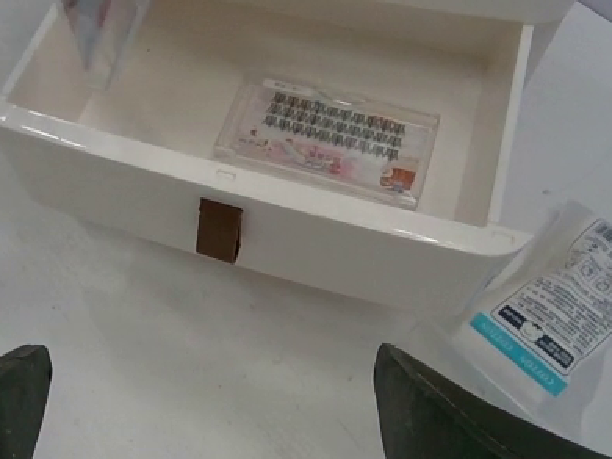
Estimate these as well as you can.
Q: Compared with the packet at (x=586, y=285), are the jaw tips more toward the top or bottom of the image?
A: Bottom.
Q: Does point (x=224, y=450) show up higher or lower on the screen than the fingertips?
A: Lower.
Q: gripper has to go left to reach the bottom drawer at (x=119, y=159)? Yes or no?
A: Yes.
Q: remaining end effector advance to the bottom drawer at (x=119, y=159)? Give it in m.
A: Around 0.143 m.
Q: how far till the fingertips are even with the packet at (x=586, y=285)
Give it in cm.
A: Around 14.7 cm.
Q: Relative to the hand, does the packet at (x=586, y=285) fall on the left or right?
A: Right.
